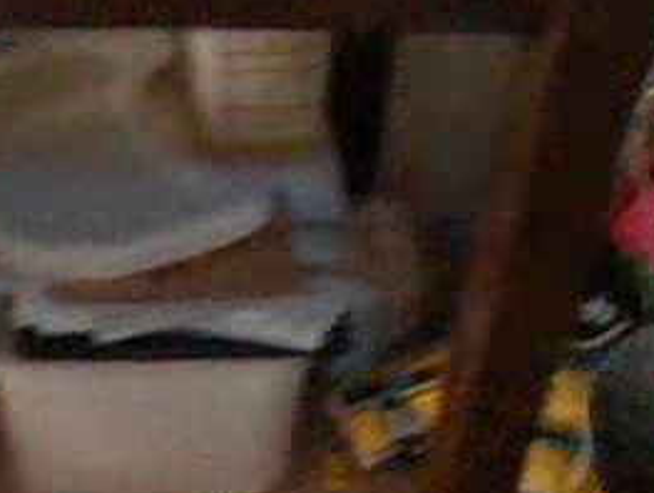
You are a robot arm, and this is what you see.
- Roughly how far is the surface at (359,451) from the surface at (272,90) in the actual scene?
- Somewhere around 37.3 cm.
- Looking at this photo, is the surface at (177,63) or the surface at (115,309) farther from where the picture was taken?
- The more distant is the surface at (177,63).
- What distance separates the surface at (272,90) from the camera?
- I'd estimate 103.4 cm.
- What's the z-distance of the surface at (33,272) from the camera?
- Roughly 88.8 cm.
